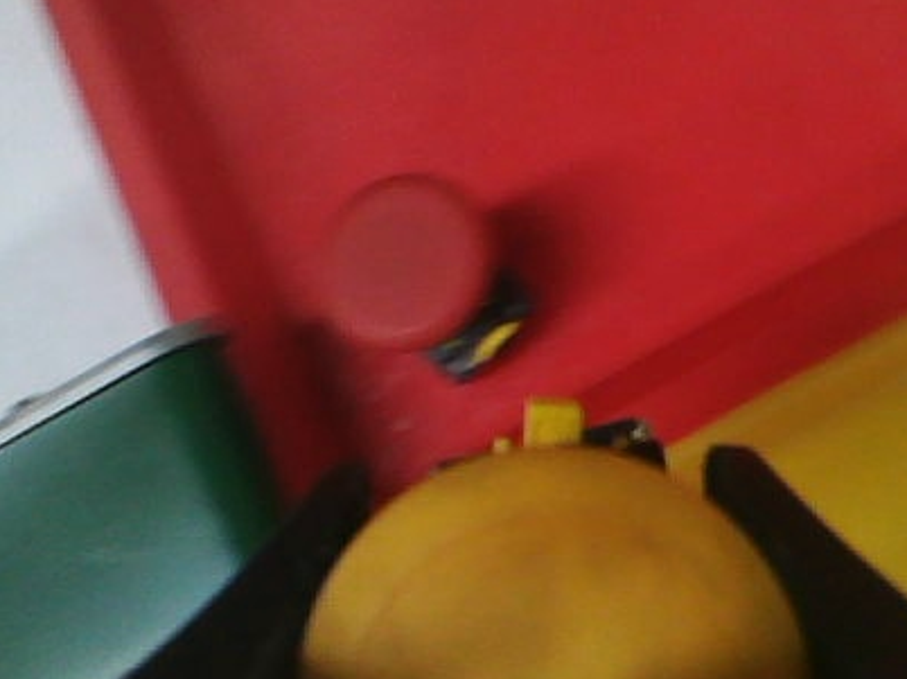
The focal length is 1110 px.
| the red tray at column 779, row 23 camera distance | 320mm. |
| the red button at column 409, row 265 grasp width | 36mm. |
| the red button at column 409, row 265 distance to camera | 234mm. |
